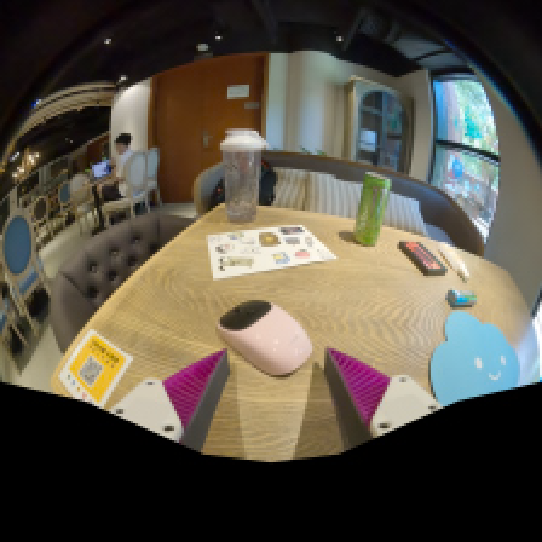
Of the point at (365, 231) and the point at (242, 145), the point at (365, 231) is lower.
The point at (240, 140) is 194 mm above the table.
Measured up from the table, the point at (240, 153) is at 166 mm.
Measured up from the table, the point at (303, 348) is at 20 mm.
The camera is 196 mm above the table.
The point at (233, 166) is 137 mm above the table.
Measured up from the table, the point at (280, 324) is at 33 mm.
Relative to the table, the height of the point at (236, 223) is 0 mm.
